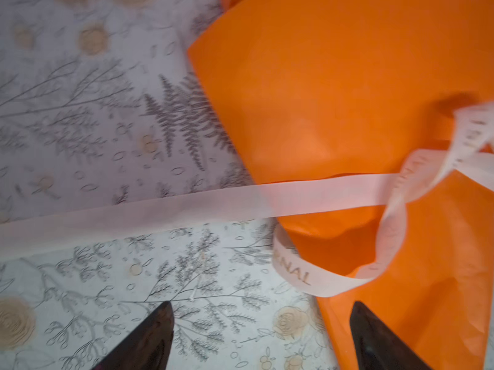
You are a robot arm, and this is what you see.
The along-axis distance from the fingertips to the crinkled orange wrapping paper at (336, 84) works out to 108 mm.
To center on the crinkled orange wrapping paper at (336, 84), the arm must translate right.
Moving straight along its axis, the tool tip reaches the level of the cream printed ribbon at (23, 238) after 66 mm.
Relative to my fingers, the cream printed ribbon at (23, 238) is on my left.
